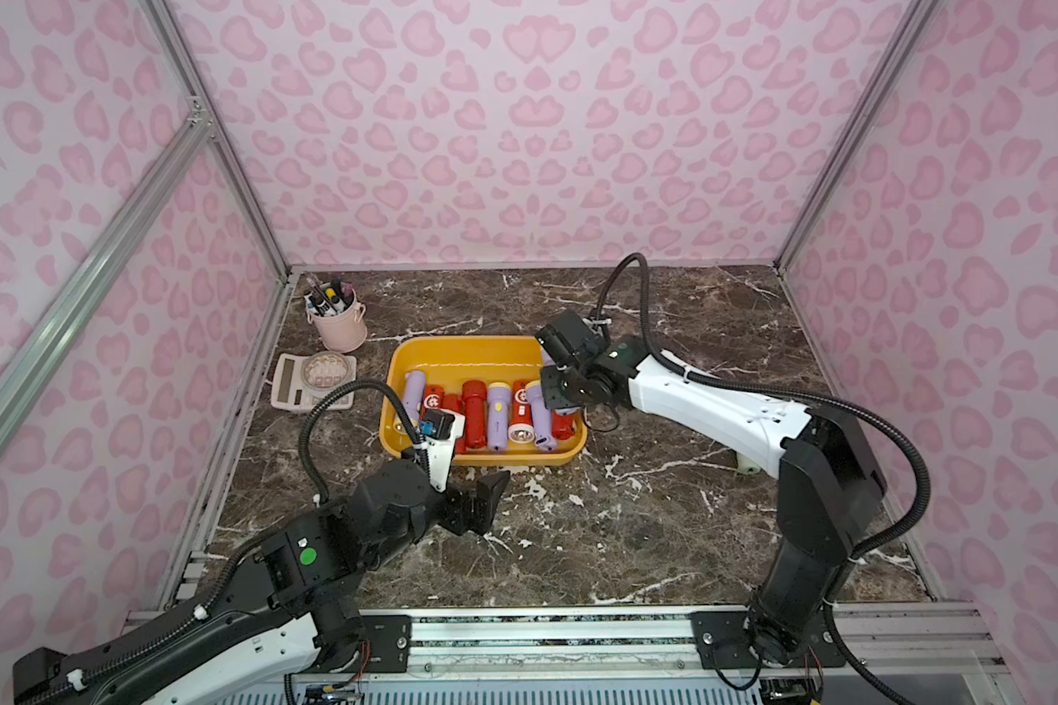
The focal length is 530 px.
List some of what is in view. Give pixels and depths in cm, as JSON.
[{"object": "pink pen cup", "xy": [342, 332], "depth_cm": 105.5}]
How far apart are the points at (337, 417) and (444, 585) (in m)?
0.362
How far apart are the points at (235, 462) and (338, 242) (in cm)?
51.9
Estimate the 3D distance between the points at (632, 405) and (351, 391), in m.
0.319
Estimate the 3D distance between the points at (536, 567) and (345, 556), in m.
0.381
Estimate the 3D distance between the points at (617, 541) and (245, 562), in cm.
55.9
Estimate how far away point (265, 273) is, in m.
1.216
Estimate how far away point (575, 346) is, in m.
0.673
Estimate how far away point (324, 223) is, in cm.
117.9
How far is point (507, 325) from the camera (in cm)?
112.8
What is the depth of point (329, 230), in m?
1.192
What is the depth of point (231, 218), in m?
1.066
